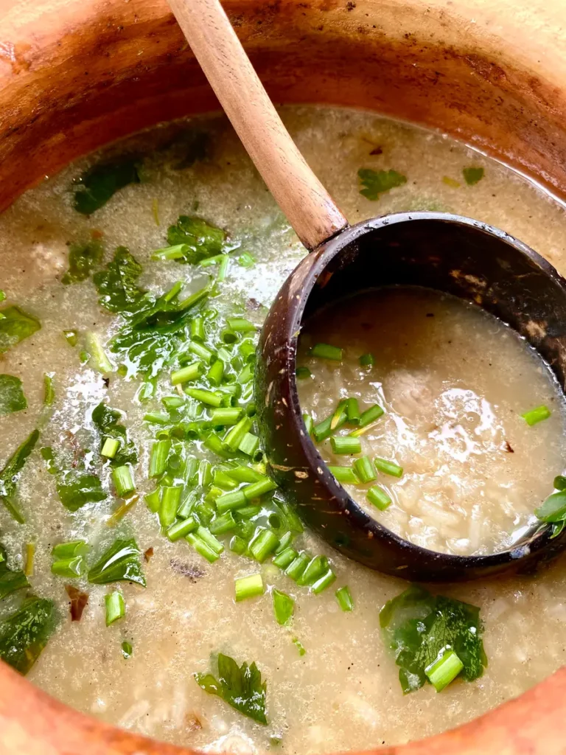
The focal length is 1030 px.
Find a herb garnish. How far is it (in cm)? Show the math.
Location: (431, 634)
Opposite edges: (379, 619), (483, 652)
Apparent size = sqrt((483 - 379)^2 + (652 - 619)^2) = 109 px
Actual size ≈ 3.5 cm
Depth = focal length * actual size / apparent size = 1030 * 3.5 / 109 = 33.1 cm
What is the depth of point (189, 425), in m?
0.35
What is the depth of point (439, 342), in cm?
36.9
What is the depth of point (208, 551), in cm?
33.7
